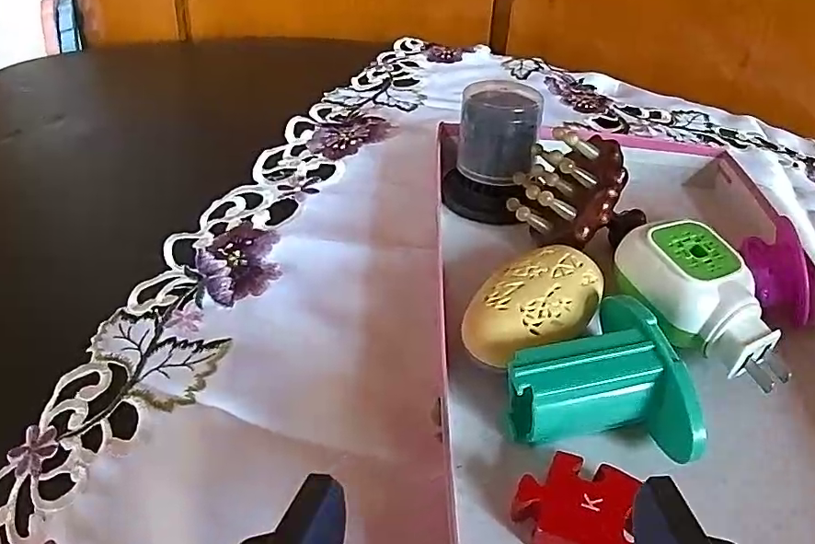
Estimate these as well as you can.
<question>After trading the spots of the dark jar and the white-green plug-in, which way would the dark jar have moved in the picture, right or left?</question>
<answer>right</answer>
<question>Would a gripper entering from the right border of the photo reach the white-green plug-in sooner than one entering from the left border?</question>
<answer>yes</answer>
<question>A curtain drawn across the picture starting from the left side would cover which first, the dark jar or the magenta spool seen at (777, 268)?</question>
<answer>the dark jar</answer>
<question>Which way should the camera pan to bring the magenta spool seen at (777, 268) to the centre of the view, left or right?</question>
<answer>right</answer>
